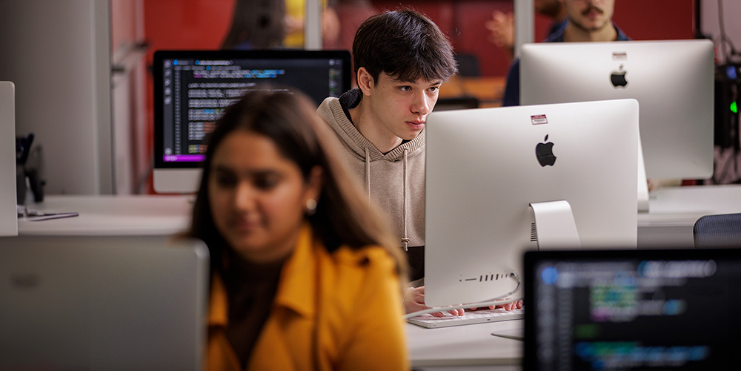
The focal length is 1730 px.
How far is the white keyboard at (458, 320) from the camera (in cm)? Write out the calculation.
Edges: (409, 323), (522, 311)
Physical span ≈ 31.8 cm
Span in the image = sqrt((522 - 409)^2 + (323 - 311)^2) = 114 px
Depth = focal length * physical span / span in the image = 1730 * 31.8 / 114 = 482.6 cm
